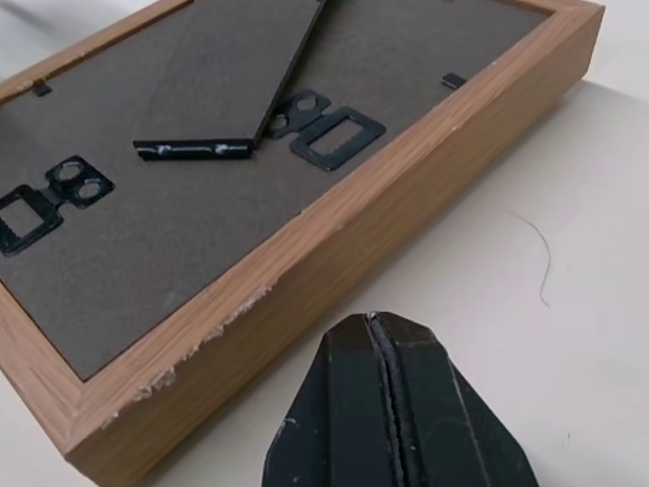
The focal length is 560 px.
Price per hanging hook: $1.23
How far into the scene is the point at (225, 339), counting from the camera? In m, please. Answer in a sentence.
Relative to the camera, the point at (225, 339) sits at a depth of 0.101 m.
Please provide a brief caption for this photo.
Back of a chipped wooden picture frame
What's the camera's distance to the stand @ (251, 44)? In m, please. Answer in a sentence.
From the lens, the stand @ (251, 44) is about 0.163 m away.
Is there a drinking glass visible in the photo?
No, there is not.
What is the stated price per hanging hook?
$1.23
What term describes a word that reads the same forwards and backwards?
A palindrome
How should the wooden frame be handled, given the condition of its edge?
Grip it gently by an undamaged side to avoid worsening the chipped edge.
